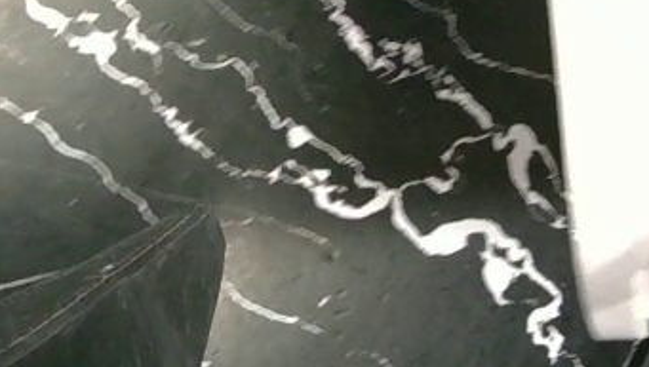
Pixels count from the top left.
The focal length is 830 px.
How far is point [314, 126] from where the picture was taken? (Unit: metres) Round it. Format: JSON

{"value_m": 0.29}

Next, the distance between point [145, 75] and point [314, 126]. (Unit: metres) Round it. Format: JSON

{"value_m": 0.06}

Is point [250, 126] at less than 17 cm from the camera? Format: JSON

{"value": false}

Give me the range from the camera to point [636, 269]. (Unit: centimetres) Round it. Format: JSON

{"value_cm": 15}

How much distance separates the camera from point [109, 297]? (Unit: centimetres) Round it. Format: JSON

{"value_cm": 11}

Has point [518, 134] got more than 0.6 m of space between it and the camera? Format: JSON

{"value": false}

